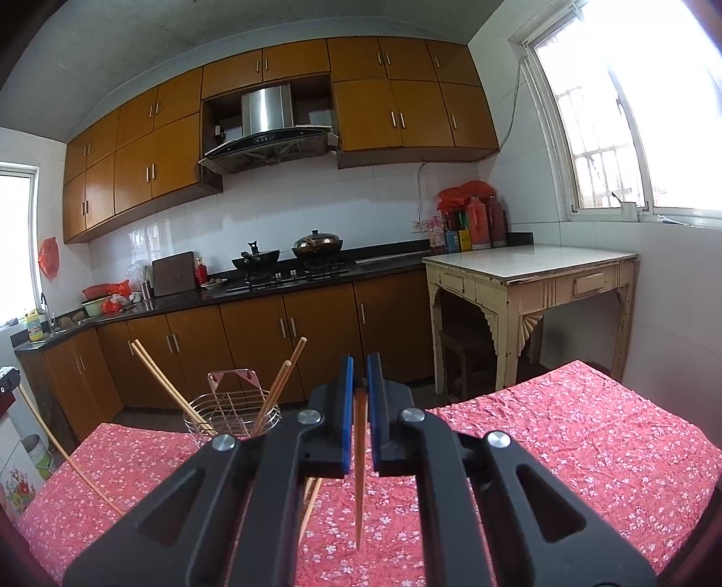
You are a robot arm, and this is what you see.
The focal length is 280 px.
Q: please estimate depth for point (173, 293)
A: Estimated at 1.73 meters.
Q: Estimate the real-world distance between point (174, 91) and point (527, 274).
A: approx 2.29 meters
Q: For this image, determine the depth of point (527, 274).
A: 0.65 meters or so.
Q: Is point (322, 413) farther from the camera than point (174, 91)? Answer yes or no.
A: No.
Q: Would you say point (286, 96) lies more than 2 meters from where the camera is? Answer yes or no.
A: No.
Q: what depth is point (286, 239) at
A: 1.86 meters from the camera.
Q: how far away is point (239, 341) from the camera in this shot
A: The depth is 1.40 meters.
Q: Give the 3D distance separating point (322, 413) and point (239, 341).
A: The distance is about 1.48 meters.
